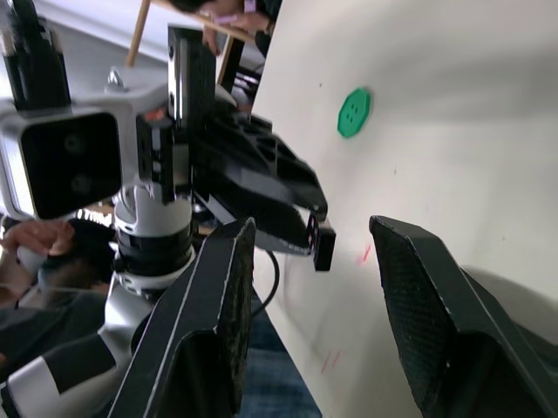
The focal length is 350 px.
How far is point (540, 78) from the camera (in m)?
0.18
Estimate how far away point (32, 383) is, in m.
0.28
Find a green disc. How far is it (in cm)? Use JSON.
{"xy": [353, 112], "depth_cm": 33.1}
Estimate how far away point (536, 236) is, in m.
0.16
